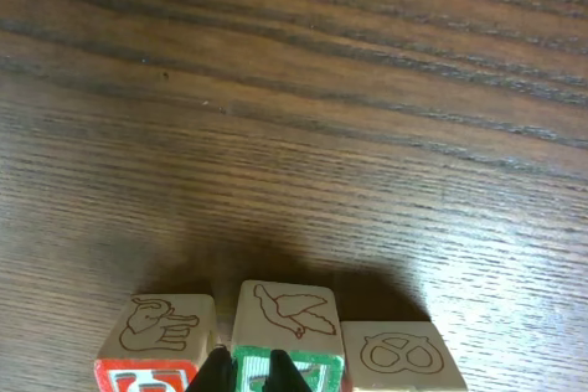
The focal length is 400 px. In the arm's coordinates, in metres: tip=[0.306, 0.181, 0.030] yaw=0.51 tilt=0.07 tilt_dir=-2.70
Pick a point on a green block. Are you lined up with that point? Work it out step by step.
Green block: at (285, 325)
Going straight down, the gripper lands at: (250, 330)
Gap right in the image: about 0.009 m
Gap up in the image: about 0.000 m
Image right, in the arm's axes = (cos(yaw), sin(yaw)) = (cos(0.51), sin(0.51)) = (0.873, 0.488)
Image up, in the arm's axes = (-sin(yaw), cos(yaw)) = (-0.488, 0.873)
Move = gap right * image right + gap up * image up = 0.009 * (0.873, 0.488) + 0.000 * (-0.488, 0.873) = (0.008, 0.004) m
Goal = tip + move = (0.306, 0.181) + (0.008, 0.004) = (0.314, 0.185) m
Distance to move = sqrt(0.008^2 + 0.004^2) = 0.009 m
Lined up (within 0.02 m)? 0.009 < 0.02, so yes
